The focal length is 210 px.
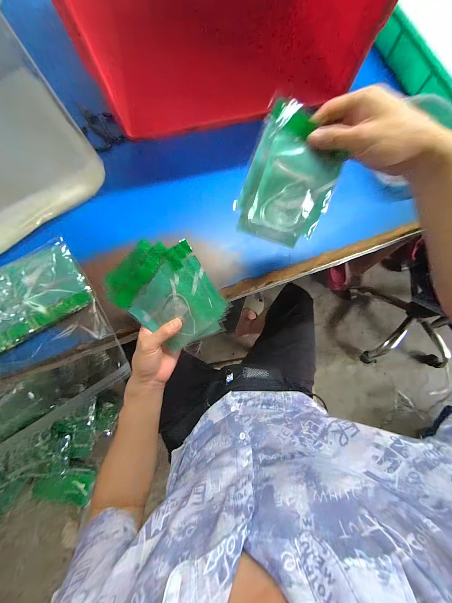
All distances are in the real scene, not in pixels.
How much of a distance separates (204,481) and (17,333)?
413mm

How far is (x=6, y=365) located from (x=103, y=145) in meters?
0.504

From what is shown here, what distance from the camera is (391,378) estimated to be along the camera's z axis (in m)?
1.062

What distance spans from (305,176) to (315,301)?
93.7 cm

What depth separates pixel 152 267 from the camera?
30.4 centimetres

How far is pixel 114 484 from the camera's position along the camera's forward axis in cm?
34.1

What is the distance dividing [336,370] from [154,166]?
1.125 m

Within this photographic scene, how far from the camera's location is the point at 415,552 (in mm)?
160

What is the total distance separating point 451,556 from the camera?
5.80 inches

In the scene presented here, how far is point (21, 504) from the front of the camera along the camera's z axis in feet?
3.242

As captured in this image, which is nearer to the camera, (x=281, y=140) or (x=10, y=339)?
(x=281, y=140)

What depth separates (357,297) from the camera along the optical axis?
1.144 m

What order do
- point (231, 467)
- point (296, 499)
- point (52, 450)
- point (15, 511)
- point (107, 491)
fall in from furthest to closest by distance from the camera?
point (15, 511)
point (52, 450)
point (107, 491)
point (231, 467)
point (296, 499)

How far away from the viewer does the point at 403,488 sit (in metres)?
0.210

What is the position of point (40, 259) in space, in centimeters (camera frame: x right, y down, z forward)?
(-36.0, -8.1, 41.2)

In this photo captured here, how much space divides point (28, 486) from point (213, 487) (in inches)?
50.00

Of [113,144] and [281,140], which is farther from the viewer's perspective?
[113,144]

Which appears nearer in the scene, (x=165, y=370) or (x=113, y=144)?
(x=165, y=370)

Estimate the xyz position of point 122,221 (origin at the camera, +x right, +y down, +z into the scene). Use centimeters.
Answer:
(-25.8, -20.0, 52.9)

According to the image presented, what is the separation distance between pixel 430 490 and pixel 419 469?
0.018 meters

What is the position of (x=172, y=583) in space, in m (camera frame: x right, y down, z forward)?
(-0.040, 0.213, 0.160)

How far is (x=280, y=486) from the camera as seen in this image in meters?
0.223

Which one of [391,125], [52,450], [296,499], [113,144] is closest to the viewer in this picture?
[296,499]
